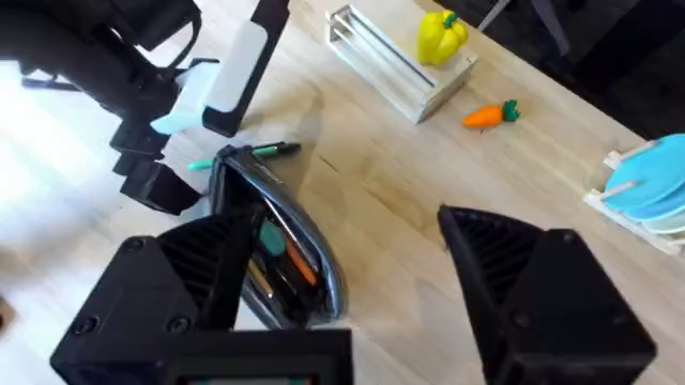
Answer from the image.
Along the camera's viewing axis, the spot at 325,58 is 58.7 cm out.
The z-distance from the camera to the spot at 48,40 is 28.9 cm.
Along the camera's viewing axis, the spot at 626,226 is 50.5 cm out.
